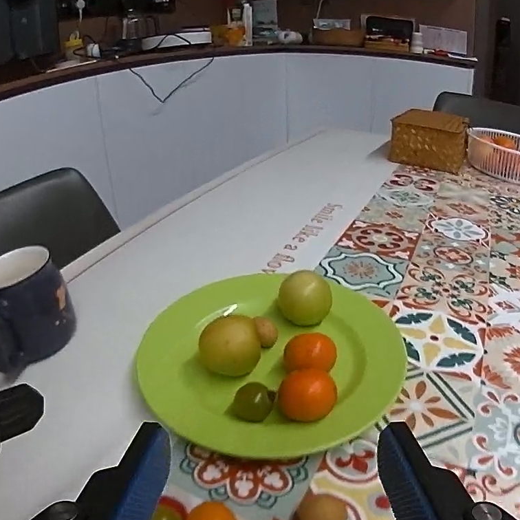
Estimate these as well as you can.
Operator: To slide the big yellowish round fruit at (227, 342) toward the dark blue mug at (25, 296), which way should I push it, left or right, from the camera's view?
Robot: left
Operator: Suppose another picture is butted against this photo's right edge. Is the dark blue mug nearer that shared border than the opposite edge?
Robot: no
